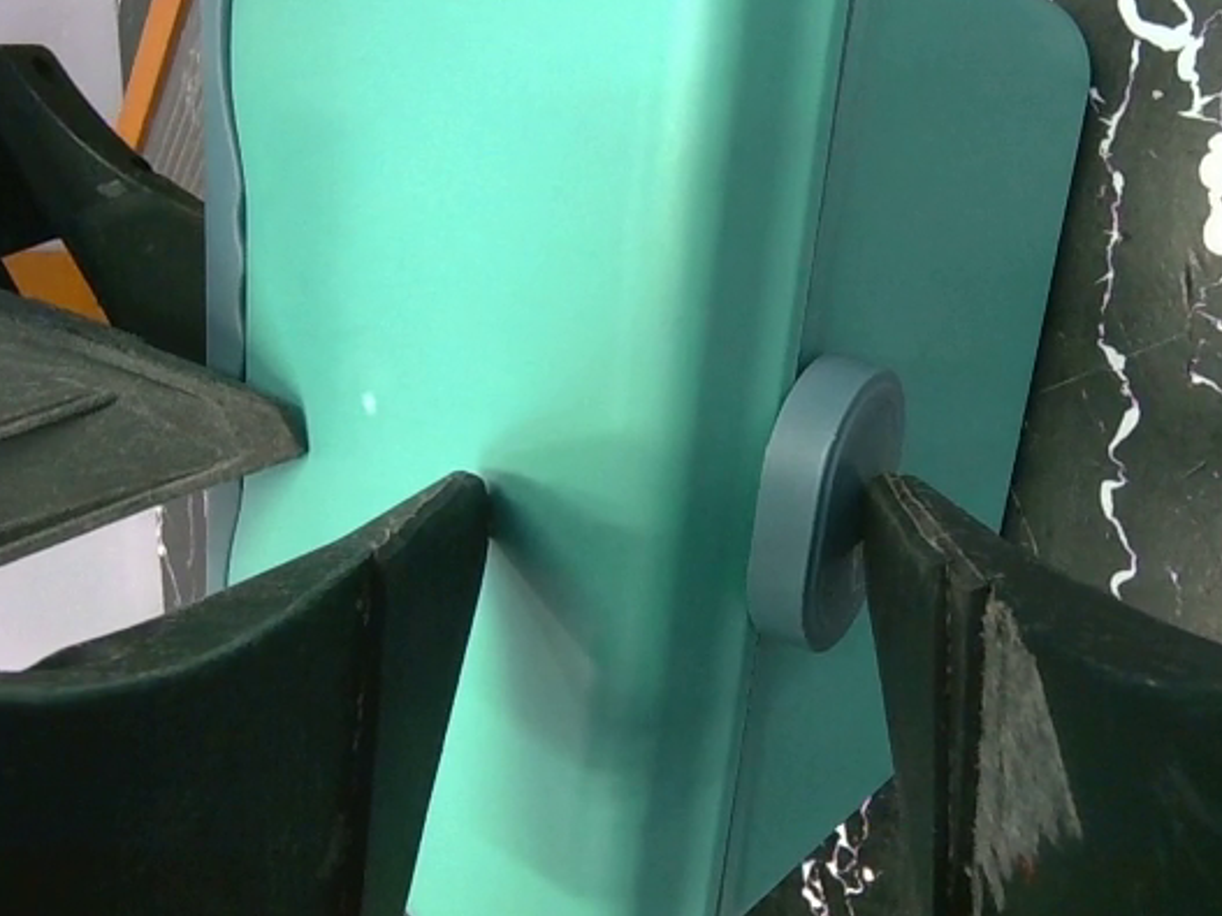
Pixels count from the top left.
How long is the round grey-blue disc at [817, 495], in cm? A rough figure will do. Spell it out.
four centimetres
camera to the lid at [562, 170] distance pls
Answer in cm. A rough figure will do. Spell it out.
thirteen centimetres
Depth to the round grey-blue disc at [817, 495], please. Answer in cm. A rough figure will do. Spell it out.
thirteen centimetres
